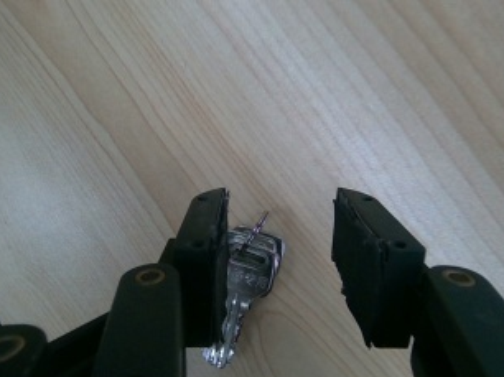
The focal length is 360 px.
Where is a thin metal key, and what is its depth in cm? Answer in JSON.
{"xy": [257, 247], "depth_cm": 14.3}
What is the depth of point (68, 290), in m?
0.16
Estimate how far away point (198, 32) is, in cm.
15.4
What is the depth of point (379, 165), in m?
0.15
